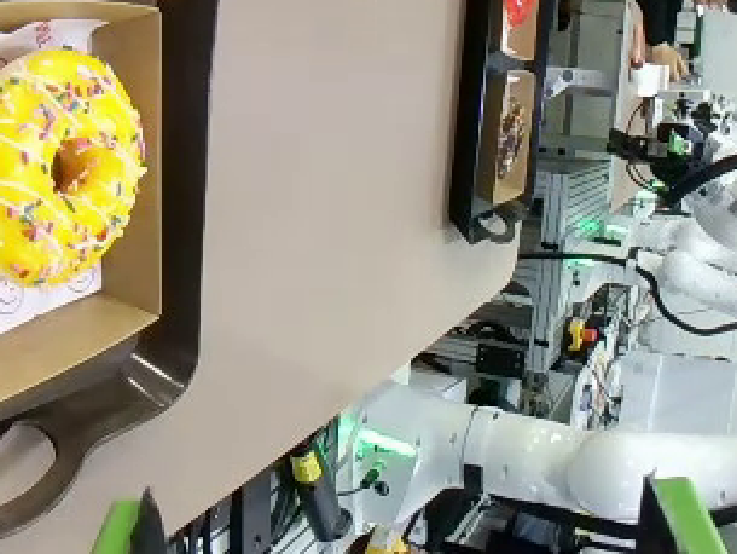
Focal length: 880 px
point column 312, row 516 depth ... 1010 mm.
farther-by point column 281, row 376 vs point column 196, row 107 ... 188 mm.
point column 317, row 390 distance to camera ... 676 mm.
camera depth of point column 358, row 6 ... 631 mm.
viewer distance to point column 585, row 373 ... 2742 mm.
